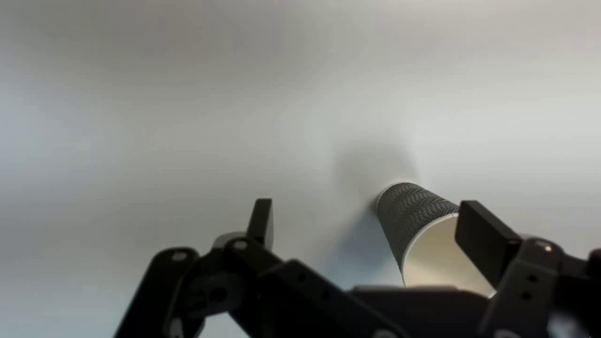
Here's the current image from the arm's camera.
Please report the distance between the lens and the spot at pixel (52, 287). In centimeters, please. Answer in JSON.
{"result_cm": 39.6}

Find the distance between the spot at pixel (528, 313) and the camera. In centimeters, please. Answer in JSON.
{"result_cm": 7.7}

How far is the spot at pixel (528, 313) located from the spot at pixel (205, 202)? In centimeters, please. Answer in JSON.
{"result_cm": 34.0}

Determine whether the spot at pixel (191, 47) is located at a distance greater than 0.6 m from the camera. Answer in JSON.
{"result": false}

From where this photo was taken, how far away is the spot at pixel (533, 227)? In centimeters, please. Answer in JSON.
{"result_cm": 41.1}

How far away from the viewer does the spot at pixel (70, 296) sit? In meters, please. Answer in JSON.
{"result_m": 0.401}

